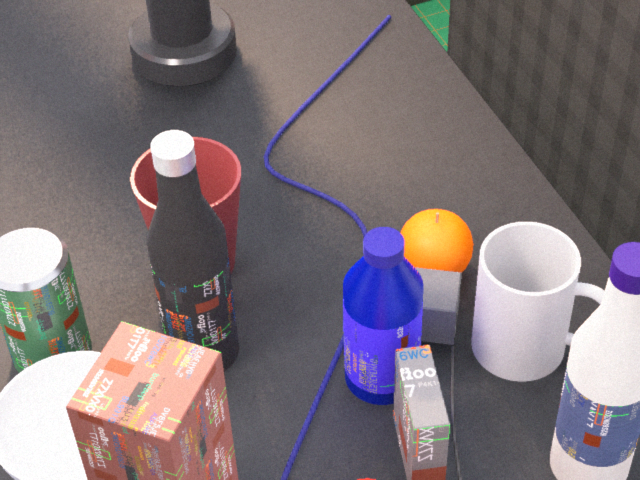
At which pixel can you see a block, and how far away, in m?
[440, 305], 1.011 m

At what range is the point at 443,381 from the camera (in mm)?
1013

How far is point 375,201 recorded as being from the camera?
1157 millimetres

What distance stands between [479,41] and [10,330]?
89.8 centimetres

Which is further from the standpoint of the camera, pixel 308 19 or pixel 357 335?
pixel 308 19

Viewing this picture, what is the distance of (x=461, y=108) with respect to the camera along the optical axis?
1244 mm

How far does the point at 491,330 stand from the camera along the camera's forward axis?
98.3 centimetres

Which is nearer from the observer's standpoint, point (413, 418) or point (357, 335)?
point (413, 418)

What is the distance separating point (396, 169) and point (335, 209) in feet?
0.257

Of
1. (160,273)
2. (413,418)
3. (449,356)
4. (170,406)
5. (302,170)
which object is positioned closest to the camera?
(170,406)

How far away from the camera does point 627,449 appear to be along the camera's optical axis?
90.0 cm

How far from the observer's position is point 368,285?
91.5 centimetres

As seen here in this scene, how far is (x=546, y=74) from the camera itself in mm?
1518

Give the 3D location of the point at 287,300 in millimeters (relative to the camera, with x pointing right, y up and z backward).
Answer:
(-28, -52, -1077)

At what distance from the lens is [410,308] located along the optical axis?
0.923 metres

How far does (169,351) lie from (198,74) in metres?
0.535

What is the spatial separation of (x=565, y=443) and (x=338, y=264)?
283 mm

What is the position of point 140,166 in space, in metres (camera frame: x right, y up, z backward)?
(-0.150, 0.062, -1.043)
